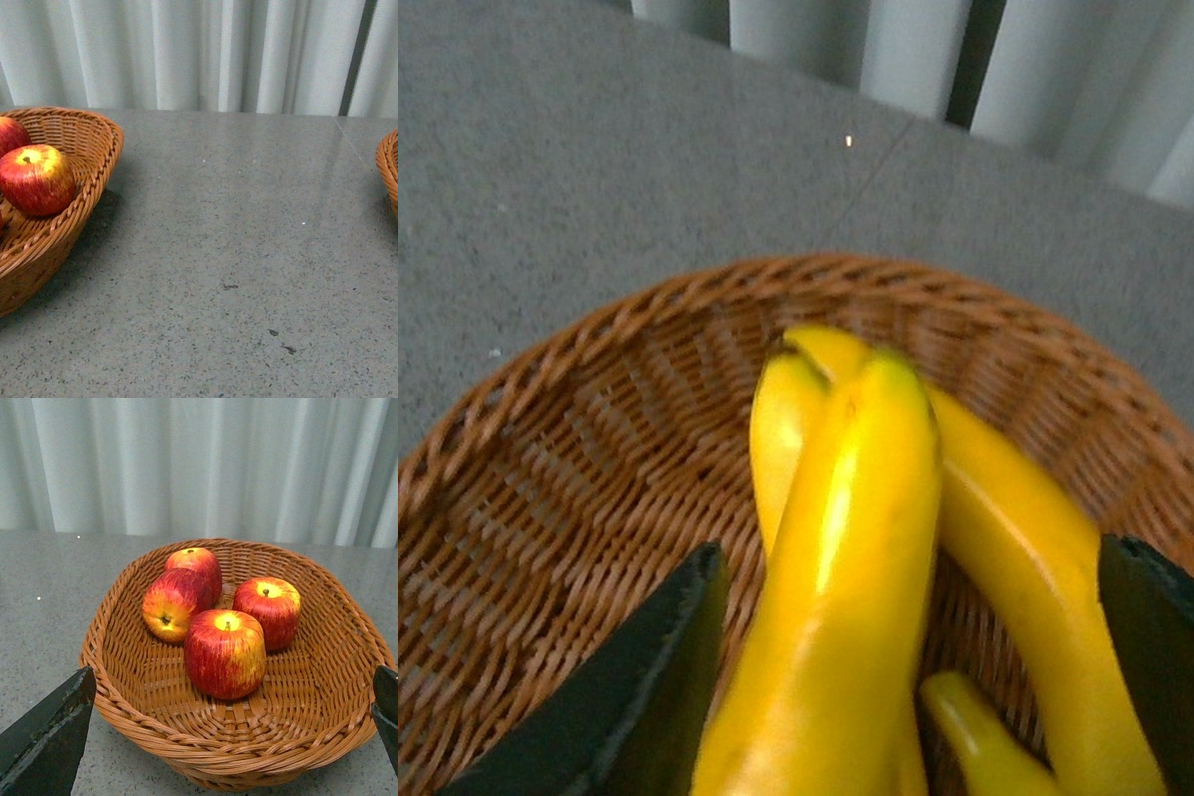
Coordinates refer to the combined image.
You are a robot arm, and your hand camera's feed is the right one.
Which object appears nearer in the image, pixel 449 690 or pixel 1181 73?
pixel 449 690

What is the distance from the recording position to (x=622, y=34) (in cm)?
46.3

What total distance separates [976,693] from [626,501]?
0.138m

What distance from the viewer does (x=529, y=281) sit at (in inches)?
12.65

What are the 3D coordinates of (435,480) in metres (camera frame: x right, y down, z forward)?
(-0.103, 0.024, 0.195)

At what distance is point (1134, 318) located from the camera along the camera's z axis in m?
0.324

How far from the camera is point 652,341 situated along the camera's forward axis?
0.237 meters

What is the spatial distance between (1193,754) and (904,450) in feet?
0.315

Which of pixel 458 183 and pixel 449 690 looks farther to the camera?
pixel 458 183

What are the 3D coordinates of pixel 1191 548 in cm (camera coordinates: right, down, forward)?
(12.5, 4.7, 19.9)

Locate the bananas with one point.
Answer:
(844, 581)

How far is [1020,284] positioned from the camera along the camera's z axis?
0.333 m

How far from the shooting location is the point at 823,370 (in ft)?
0.720

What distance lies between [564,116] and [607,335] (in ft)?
0.782

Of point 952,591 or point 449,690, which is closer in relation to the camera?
point 449,690

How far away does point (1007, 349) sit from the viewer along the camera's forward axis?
0.781 feet

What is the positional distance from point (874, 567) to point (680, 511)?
4.55 inches

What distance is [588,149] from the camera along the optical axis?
0.382 meters
